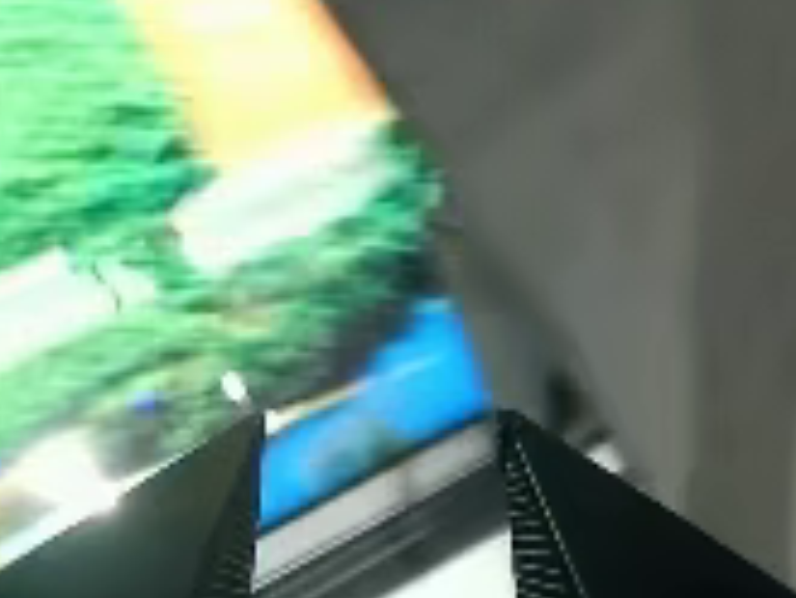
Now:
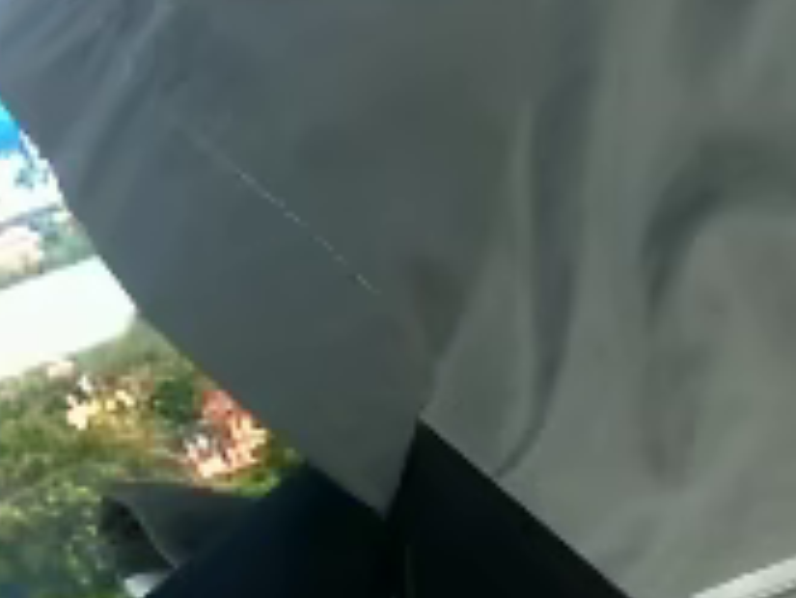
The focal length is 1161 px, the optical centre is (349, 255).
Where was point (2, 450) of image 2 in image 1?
out of view
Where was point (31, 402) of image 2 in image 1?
out of view
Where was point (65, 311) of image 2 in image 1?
out of view
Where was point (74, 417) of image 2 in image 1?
out of view
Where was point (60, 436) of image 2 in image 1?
out of view
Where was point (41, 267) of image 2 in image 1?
out of view
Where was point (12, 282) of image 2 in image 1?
out of view
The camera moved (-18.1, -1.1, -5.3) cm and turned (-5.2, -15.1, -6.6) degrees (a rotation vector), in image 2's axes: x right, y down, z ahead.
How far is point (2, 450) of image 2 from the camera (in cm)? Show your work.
Match in image 1: out of view, so can't triangulate
Estimated depth ≈ 27.7 cm
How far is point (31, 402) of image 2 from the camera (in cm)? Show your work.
Match in image 1: out of view, so can't triangulate
Estimated depth ≈ 27.4 cm
